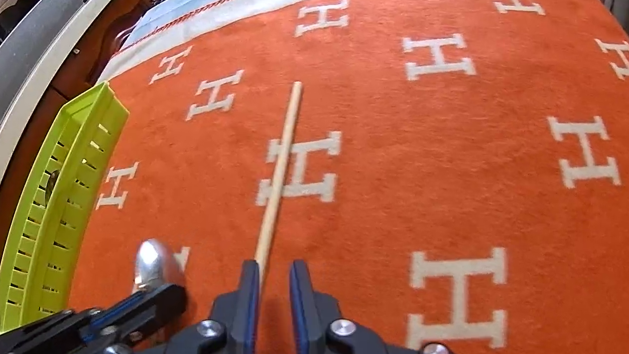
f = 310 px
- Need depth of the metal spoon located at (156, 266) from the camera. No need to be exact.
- Its depth is about 0.16 m.
